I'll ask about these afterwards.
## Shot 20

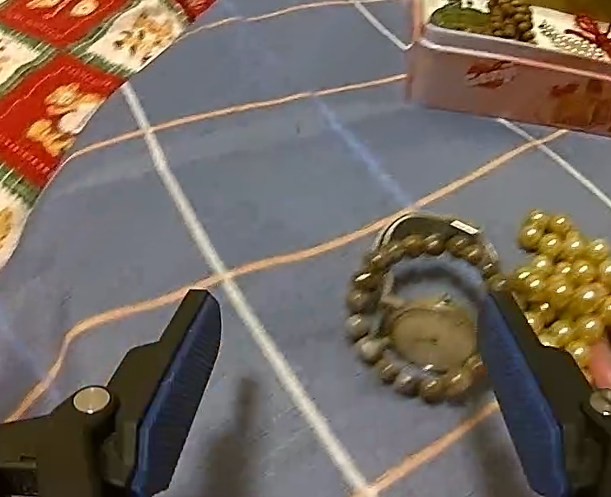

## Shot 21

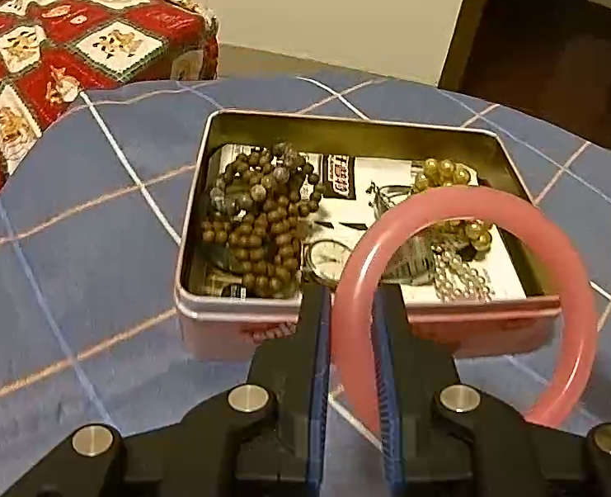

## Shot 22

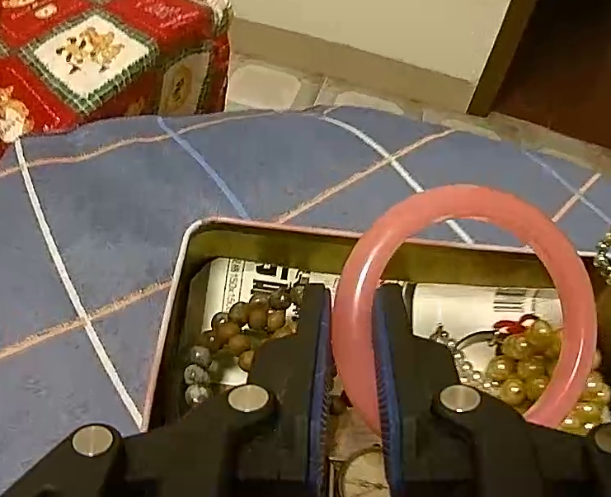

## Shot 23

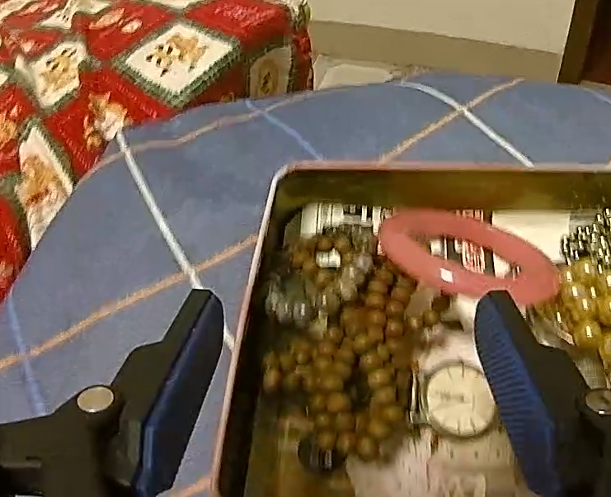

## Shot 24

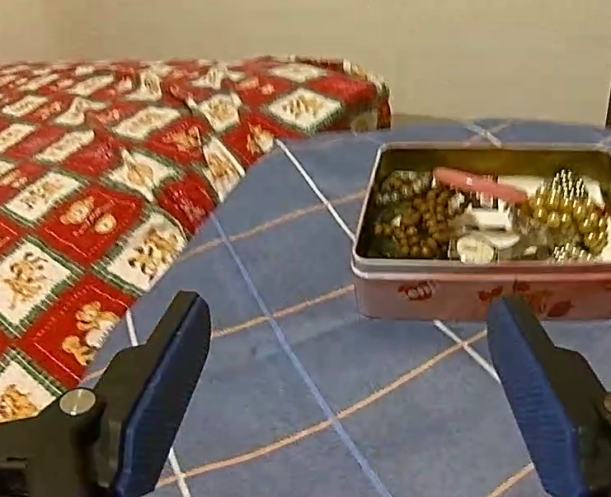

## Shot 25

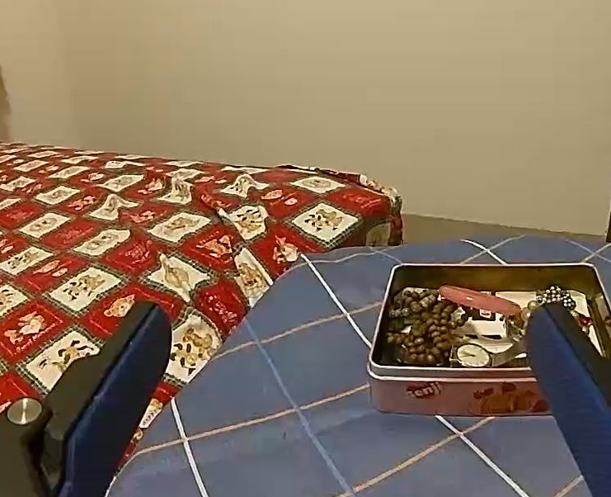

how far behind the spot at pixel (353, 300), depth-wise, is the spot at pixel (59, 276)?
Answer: 9.6 cm more distance.
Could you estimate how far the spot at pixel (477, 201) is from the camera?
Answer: Maybe 161.5 cm.
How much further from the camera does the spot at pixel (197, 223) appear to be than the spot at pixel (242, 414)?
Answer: Something like 30.7 cm.
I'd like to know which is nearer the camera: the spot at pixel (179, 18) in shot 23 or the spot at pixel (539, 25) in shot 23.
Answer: The spot at pixel (179, 18) in shot 23, by the look of it.
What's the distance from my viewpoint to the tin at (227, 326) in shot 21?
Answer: Close to 22.8 cm.
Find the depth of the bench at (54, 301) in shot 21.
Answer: Depth: 24.8 cm.
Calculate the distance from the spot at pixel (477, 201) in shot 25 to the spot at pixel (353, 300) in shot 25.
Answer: Around 123.7 cm, point to point.
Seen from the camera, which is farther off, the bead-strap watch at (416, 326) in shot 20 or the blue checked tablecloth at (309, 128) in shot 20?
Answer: The blue checked tablecloth is deeper.
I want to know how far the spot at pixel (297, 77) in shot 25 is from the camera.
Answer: About 168.6 cm from the camera.
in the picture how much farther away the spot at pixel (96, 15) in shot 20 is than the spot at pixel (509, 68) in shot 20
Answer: by 7.8 cm
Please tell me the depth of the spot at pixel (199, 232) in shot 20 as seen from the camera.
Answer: Its depth is about 19.4 cm.
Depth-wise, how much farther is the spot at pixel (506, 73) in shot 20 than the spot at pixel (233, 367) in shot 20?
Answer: About 8.7 cm further away.
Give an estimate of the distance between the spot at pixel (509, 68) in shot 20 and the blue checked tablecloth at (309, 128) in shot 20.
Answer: ~11.3 cm
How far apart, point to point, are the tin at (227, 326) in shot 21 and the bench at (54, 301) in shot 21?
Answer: Best guess: 10.1 cm.
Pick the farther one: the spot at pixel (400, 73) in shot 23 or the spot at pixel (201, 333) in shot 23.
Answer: The spot at pixel (400, 73) in shot 23 is the farther one.
